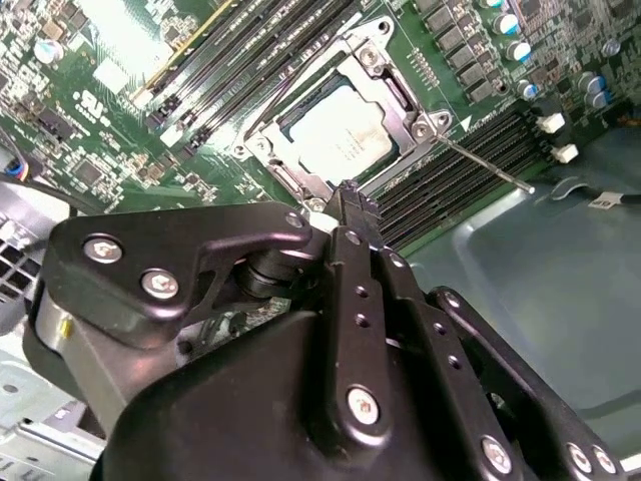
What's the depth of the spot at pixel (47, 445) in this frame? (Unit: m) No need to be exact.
0.22 m
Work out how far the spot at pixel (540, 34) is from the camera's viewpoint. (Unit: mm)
187 mm
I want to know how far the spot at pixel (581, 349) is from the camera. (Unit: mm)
152 mm
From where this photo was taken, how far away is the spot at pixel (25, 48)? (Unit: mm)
184 mm
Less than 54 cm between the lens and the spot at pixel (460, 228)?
Yes
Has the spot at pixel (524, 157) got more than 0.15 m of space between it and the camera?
Yes
